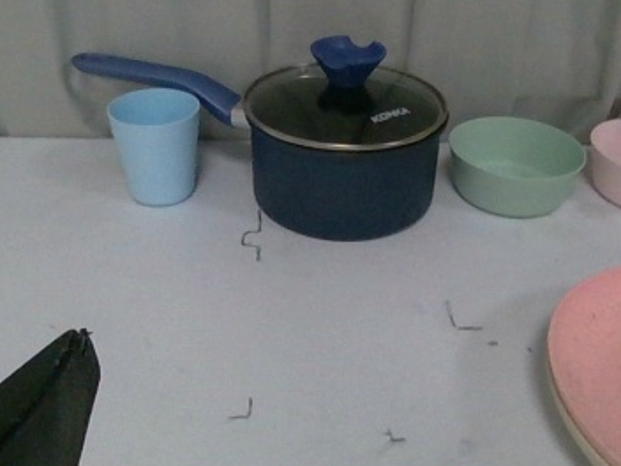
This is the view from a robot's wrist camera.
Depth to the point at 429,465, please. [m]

0.396

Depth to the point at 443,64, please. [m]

0.648

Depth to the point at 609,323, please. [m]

0.474

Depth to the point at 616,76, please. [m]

0.654

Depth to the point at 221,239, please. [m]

0.580

